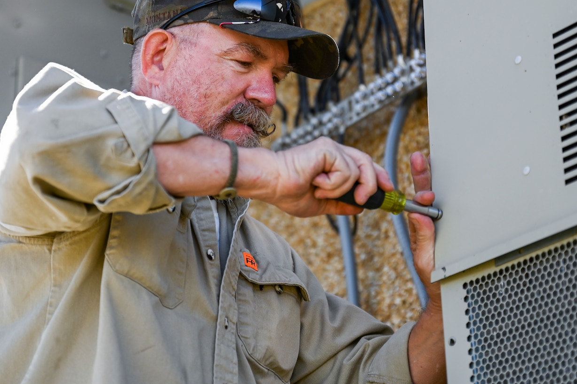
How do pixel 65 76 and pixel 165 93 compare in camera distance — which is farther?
pixel 165 93

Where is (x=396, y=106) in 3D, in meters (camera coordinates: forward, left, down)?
(2.04, -0.27, -0.22)

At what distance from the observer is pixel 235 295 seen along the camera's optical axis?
4.33 feet

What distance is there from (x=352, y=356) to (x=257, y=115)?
18.4 inches

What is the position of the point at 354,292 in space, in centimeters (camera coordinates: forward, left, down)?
(197, -16, 24)

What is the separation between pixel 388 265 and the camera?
1978 mm

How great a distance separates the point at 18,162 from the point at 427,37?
60 cm

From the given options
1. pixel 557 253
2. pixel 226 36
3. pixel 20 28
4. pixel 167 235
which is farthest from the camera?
pixel 20 28

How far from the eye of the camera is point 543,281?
982 millimetres

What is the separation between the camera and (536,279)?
0.99 m

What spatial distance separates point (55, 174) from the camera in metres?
0.99

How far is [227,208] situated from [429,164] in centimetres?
39

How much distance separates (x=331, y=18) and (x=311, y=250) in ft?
2.24

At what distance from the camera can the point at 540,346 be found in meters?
0.97

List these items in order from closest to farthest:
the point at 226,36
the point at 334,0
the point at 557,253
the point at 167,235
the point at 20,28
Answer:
the point at 557,253
the point at 167,235
the point at 226,36
the point at 20,28
the point at 334,0

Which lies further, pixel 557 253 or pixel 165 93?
pixel 165 93

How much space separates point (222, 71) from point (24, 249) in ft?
1.57

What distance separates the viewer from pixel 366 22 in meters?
2.22

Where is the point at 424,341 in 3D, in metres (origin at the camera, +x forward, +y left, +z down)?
(1.33, -0.22, 0.25)

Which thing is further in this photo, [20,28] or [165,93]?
[20,28]

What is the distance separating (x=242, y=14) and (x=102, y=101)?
19.3 inches

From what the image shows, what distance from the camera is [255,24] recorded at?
4.73 ft

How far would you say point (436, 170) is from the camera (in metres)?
1.15
